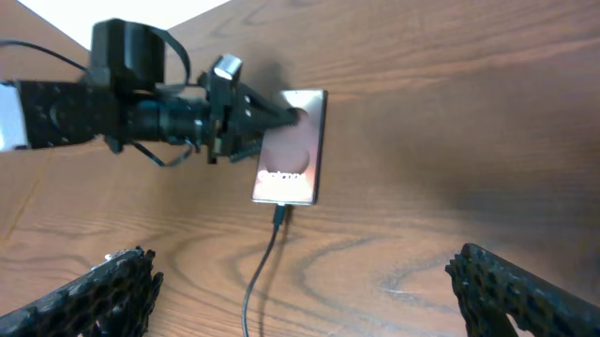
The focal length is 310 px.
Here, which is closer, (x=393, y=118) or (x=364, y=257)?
(x=364, y=257)

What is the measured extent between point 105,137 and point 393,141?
305mm

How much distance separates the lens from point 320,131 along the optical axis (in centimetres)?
38.5

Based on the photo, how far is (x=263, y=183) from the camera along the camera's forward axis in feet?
1.293

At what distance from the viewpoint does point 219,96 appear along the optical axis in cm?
32.5

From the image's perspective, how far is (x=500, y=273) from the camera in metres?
0.075

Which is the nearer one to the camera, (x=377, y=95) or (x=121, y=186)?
(x=377, y=95)

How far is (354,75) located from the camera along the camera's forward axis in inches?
15.77

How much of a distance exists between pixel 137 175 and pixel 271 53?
0.325 metres

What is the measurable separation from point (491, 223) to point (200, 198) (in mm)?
363

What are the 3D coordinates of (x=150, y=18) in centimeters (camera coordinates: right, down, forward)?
(-36.5, -37.0, 75.0)

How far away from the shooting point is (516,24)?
1.054 feet

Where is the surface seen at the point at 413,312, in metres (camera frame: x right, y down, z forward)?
(0.100, 0.125, 0.259)

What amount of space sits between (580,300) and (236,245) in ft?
1.160

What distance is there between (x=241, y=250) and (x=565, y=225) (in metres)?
0.316

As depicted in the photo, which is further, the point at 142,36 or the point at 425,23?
the point at 425,23

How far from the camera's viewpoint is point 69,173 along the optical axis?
69.5 centimetres

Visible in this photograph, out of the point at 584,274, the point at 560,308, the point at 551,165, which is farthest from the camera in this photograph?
the point at 551,165

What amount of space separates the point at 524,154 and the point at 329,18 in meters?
0.340

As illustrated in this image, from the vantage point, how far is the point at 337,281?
0.990 ft

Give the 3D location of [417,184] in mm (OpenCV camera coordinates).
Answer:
(120, 18, 302)

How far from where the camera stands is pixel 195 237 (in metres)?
0.420

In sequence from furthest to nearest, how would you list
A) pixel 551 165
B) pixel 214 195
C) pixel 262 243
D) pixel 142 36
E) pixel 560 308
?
pixel 214 195, pixel 262 243, pixel 142 36, pixel 551 165, pixel 560 308
